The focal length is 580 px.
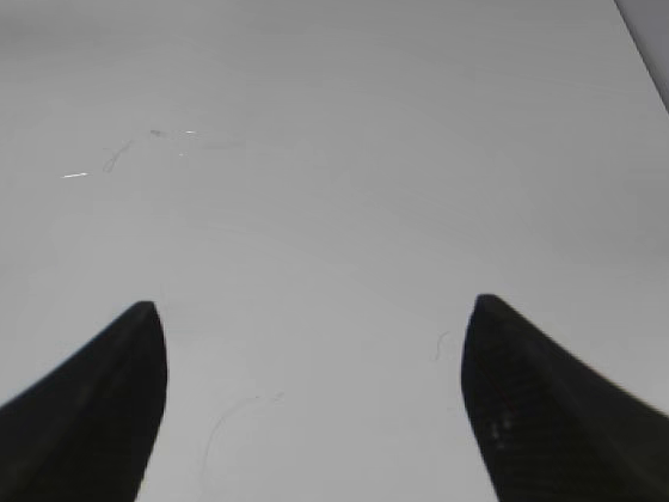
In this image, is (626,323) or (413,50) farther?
(413,50)

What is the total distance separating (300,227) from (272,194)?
0.035 metres

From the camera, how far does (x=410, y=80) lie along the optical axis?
0.481 metres

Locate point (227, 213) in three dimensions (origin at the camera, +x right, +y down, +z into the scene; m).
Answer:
(-0.073, -0.026, 0.396)

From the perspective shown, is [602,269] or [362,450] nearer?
[362,450]

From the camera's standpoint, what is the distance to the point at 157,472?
30.2 centimetres

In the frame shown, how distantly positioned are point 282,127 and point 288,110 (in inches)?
0.75

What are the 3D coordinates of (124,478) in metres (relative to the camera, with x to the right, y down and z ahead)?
(-0.035, 0.038, 0.100)

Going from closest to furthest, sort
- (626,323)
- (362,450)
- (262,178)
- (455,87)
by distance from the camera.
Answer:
(362,450) → (626,323) → (262,178) → (455,87)

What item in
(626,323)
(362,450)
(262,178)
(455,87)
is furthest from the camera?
(455,87)

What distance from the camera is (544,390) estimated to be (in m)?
0.088

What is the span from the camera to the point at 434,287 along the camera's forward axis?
37.0cm

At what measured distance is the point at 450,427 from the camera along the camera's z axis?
322 mm

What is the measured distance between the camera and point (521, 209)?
0.408m

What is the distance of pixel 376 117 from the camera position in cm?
45.5

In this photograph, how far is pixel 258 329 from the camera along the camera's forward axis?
0.349m

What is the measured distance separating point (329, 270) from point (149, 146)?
16.8 centimetres

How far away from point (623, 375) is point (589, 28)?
338mm

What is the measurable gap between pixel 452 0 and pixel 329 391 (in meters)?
0.399

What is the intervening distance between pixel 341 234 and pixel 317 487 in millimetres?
157

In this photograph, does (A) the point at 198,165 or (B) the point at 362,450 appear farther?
(A) the point at 198,165

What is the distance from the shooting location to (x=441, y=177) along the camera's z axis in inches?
16.63

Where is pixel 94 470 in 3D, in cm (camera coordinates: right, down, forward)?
(-3.5, 3.2, 8.7)
